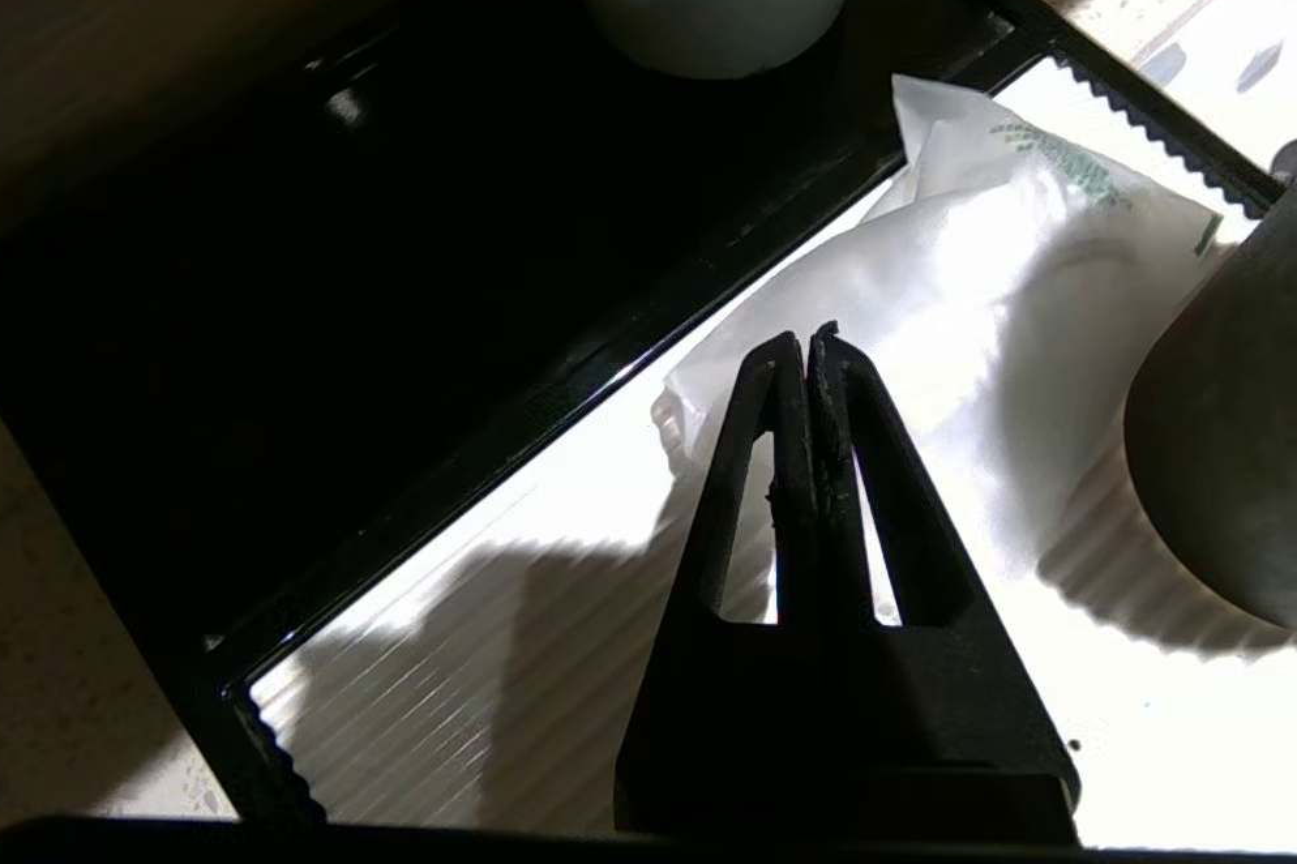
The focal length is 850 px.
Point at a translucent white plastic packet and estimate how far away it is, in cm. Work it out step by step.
Pixel: (1009, 281)
Edge pixels: (798, 261), (1119, 432)
Apparent span = √((1119 - 798)² + (432 - 261)²) = 364 px
Physical span ≈ 6.3 cm
Depth = focal length × physical span / apparent span = 850 × 6.3 / 364 = 14.7 cm
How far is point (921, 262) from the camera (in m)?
0.14
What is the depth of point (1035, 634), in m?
0.14
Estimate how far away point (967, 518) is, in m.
0.14
